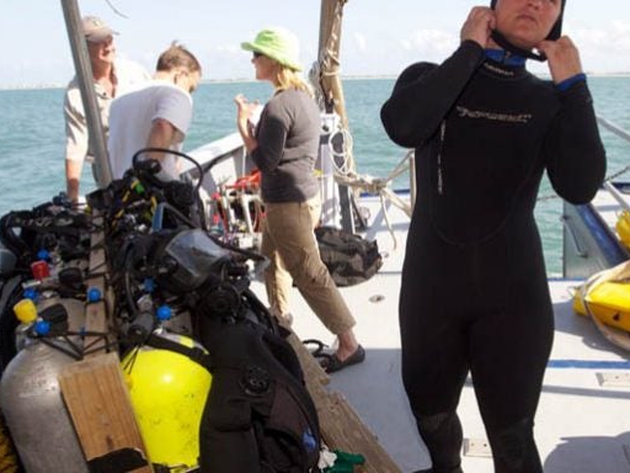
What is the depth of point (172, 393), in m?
1.304
